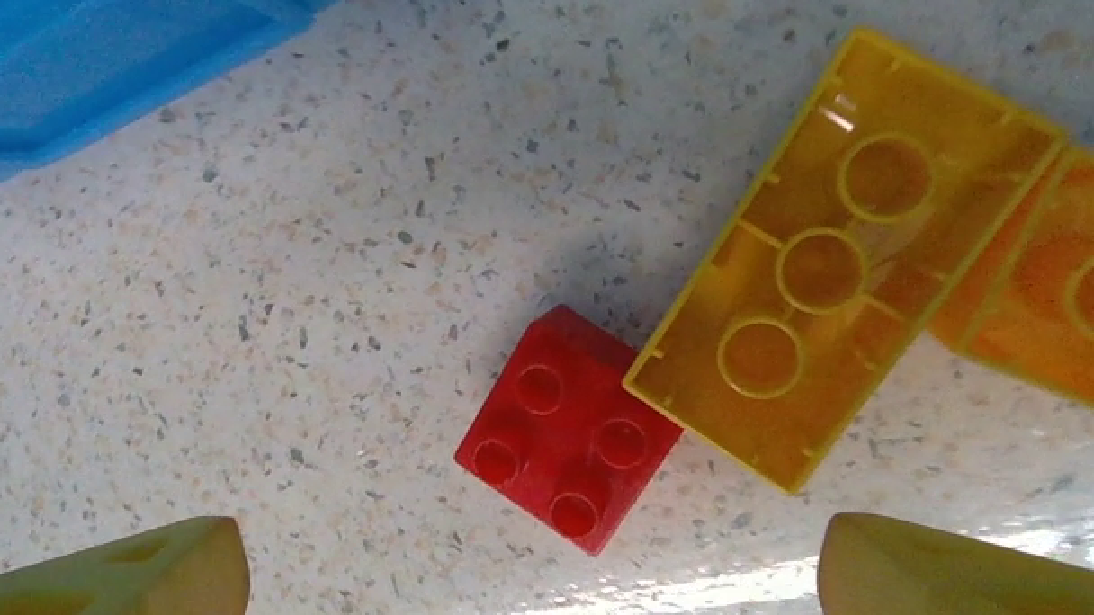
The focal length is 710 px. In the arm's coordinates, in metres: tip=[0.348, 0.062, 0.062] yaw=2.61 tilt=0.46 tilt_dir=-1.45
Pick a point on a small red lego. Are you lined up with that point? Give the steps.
Small red lego: pixel (567, 452)
Going straight down, the gripper lands at: (581, 474)
Offset right in the picture ≈ -0.002 m
Offset up in the picture ≈ 0.003 m
Picture right, in the arm's axes = (cos(yaw), sin(yaw)) = (cos(2.61), sin(2.61)) = (-0.862, 0.507)
Picture up, in the arm's axes = (-sin(yaw), cos(yaw)) = (-0.507, -0.862)
Move = offset right × picture right + offset up × picture up = -0.002 × (-0.862, 0.507) + 0.003 × (-0.507, -0.862) = (0.000, -0.004) m
Goal = tip + move = (0.348, 0.062) + (0.000, -0.004) = (0.348, 0.058) m
Distance to move = √(0.000² + (-0.004)²) = 0.004 m
Lined up (within 0.02 m)? 0.004 < 0.02, so yes
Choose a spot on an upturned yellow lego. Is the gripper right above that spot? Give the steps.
Upturned yellow lego: pixel (833, 310)
Going straight down, the gripper lands at: (581, 474)
Offset right in the picture ≈ 0.039 m
Offset up in the picture ≈ 0.030 m
Picture right, in the arm's axes = (cos(yaw), sin(yaw)) = (cos(2.61), sin(2.61)) = (-0.862, 0.507)
Picture up, in the arm's axes = (-sin(yaw), cos(yaw)) = (-0.507, -0.862)
Move = offset right × picture right + offset up × picture up = 0.039 × (-0.862, 0.507) + 0.030 × (-0.507, -0.862) = (-0.049, -0.006) m
Goal = tip + move = (0.348, 0.062) + (-0.049, -0.006) = (0.299, 0.056) m
Distance to move = √((-0.049)² + (-0.006)²) = 0.049 m
Lined up (within 0.02 m)? 0.049 ≥ 0.02, so no
